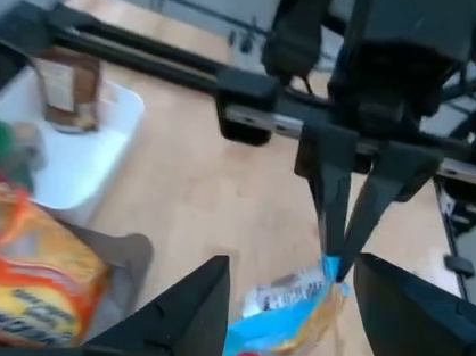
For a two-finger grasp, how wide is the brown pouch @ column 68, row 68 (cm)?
7.1

